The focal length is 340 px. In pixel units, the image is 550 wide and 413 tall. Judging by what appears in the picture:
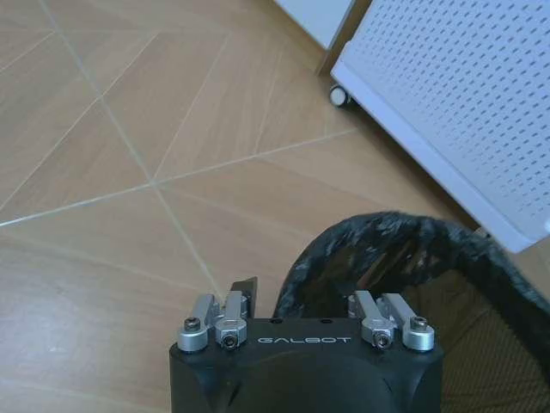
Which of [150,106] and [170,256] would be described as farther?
[150,106]

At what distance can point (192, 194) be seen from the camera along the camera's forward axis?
1.742 feet

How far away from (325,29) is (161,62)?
0.409m

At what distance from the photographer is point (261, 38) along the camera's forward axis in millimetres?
932

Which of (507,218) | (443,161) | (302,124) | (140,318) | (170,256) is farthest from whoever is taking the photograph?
(302,124)

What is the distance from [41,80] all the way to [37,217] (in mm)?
278

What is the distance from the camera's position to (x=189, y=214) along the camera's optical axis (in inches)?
20.02

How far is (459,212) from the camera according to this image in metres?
0.769

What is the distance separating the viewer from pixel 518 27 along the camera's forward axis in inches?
21.12

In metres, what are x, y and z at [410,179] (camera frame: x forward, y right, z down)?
(0.773, 0.309, -0.072)

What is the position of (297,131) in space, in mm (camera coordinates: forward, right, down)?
(732, 48, -172)

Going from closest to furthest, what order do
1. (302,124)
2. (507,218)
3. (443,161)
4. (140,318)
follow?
1. (140,318)
2. (507,218)
3. (443,161)
4. (302,124)

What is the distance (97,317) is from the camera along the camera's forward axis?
1.254ft

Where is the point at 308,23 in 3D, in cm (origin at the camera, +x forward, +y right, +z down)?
(86.5, 8.6, -48.2)

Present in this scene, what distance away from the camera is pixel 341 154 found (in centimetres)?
73.9

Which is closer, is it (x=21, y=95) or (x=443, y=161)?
(x=21, y=95)

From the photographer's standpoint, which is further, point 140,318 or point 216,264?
point 216,264

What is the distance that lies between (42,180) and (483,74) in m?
0.723

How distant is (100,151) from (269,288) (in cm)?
33.2

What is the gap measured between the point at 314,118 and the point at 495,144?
369 millimetres

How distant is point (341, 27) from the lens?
2.630 feet

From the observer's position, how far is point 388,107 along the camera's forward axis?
2.434ft

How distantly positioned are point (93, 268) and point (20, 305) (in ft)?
0.259
